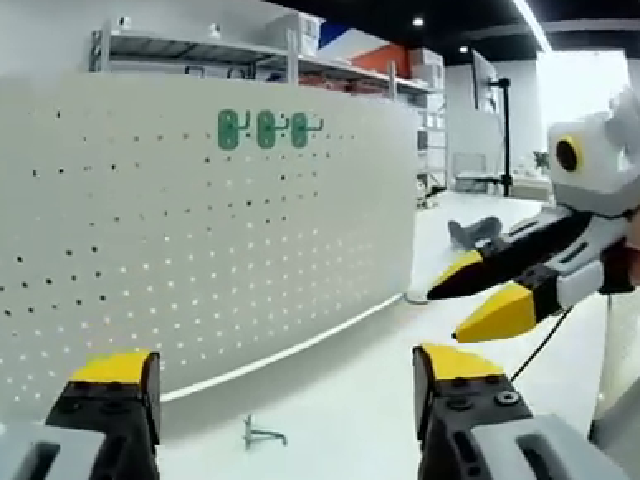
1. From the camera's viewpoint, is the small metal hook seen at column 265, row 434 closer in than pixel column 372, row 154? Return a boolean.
True
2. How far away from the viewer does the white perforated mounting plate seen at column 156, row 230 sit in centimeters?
32.4 centimeters
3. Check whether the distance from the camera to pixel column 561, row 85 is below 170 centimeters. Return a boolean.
False
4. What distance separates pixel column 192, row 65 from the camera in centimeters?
256.4 centimeters
